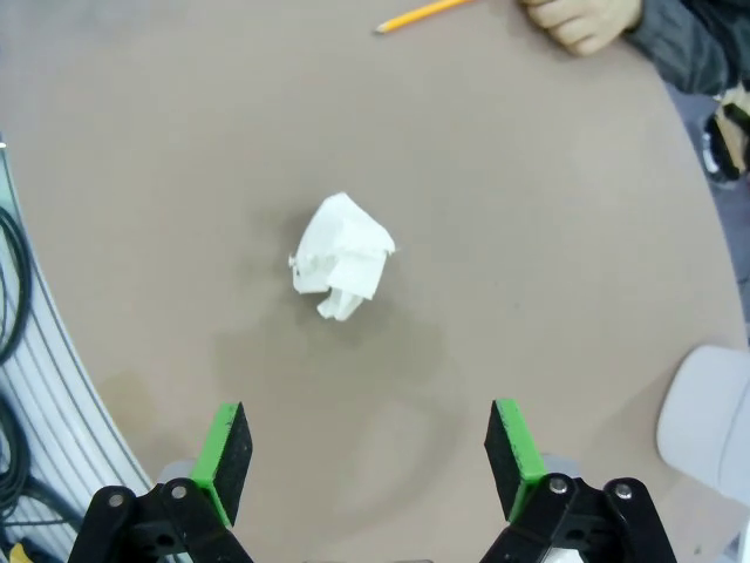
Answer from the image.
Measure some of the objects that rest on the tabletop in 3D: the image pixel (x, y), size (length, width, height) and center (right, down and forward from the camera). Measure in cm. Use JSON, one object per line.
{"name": "crumpled white paper", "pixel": [342, 251], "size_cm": [6.8, 5.9, 3.6], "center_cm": [-2.4, -1.4, 27.9]}

